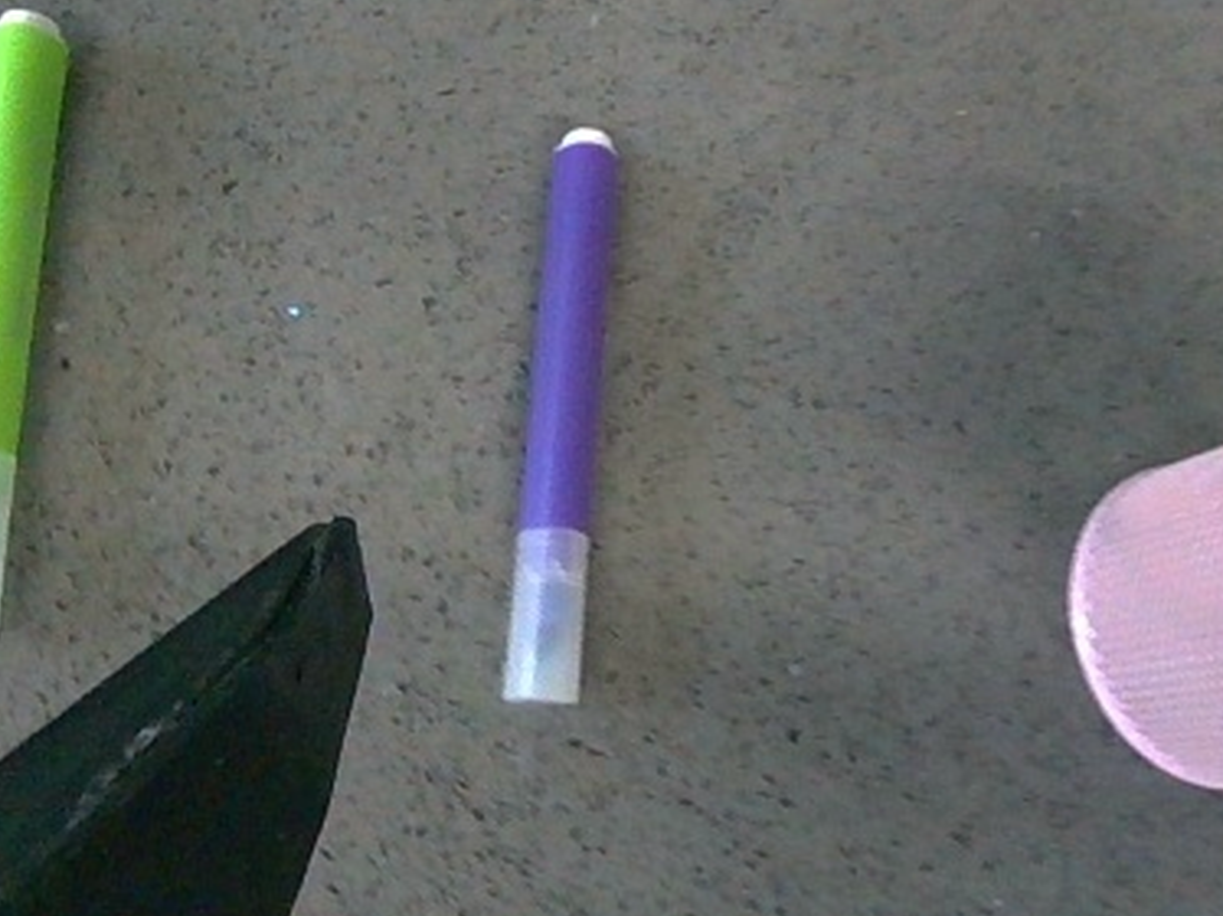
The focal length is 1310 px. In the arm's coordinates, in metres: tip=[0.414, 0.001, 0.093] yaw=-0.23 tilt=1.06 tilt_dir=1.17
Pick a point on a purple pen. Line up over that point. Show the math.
Purple pen: pixel (554, 515)
Going straight down, the gripper lands at: (498, 849)
Offset right in the image ≈ 0.002 m
Offset up in the image ≈ 0.064 m
Image right, in the arm's axes = (cos(yaw), sin(yaw)) = (cos(-0.23), sin(-0.23)) = (0.974, -0.228)
Image up, in the arm's axes = (-sin(yaw), cos(yaw)) = (0.228, 0.974)
Move = offset right · image right + offset up · image up = 0.002 · (0.974, -0.228) + 0.064 · (0.228, 0.974) = (0.017, 0.062) m
Target = tip + move = (0.414, 0.001) + (0.017, 0.062) = (0.431, 0.063) m
Length of the move = √(0.017² + 0.062²) = 0.064 m
Lined up already (within 0.02 m)? 0.064 ≥ 0.02, so no
